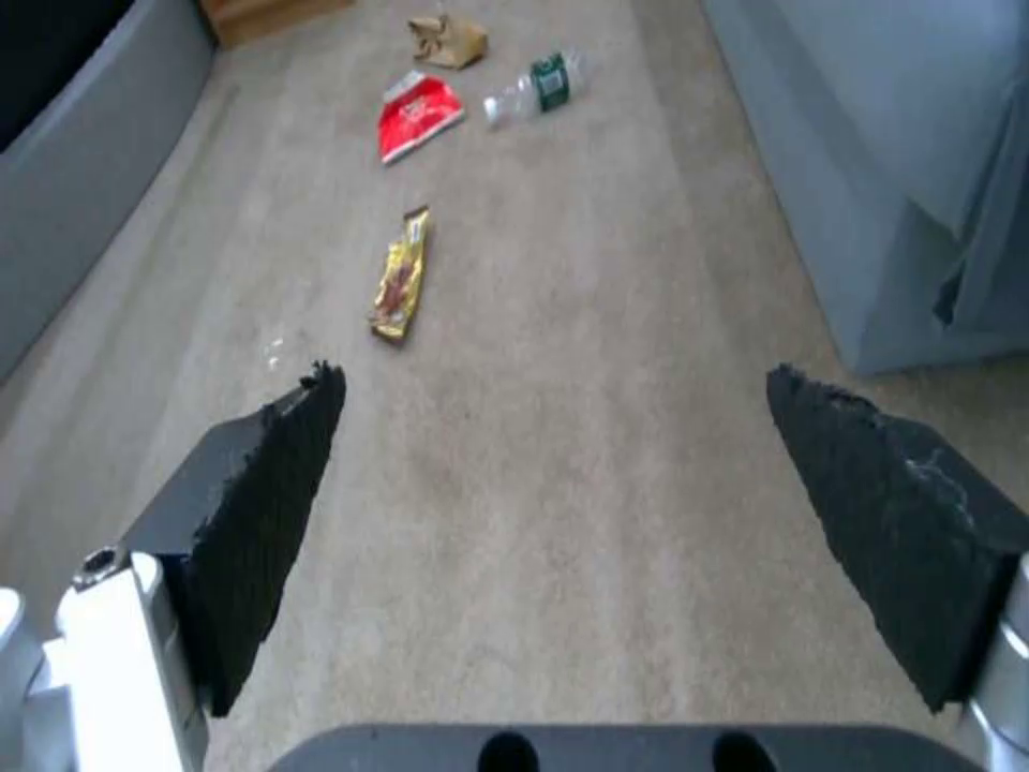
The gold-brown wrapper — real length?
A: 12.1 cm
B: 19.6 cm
B
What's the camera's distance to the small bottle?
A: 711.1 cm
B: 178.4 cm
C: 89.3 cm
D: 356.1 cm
C
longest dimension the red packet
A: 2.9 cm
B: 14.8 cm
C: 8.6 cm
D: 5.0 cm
B
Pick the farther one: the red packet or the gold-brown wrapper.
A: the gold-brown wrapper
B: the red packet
B
